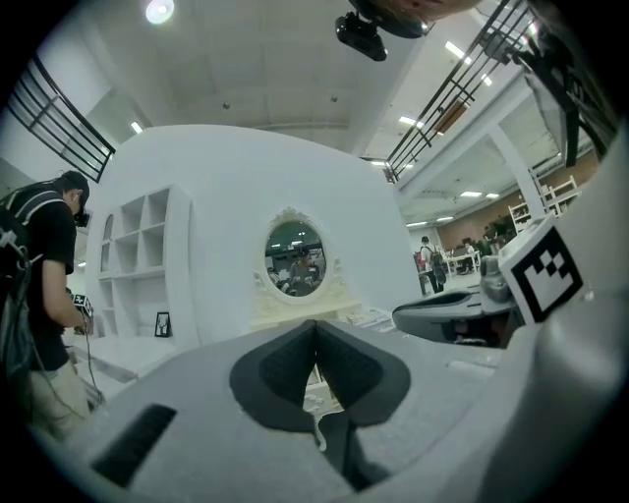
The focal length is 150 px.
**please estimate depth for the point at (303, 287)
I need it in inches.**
40.9 in.

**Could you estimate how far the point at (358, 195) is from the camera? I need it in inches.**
49.5 in.

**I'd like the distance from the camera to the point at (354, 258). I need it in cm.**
111.9 cm.

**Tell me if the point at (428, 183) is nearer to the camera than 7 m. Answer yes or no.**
Yes.

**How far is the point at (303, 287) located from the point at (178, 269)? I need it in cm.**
88.1 cm.

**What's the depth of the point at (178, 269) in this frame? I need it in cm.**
78.6 cm.

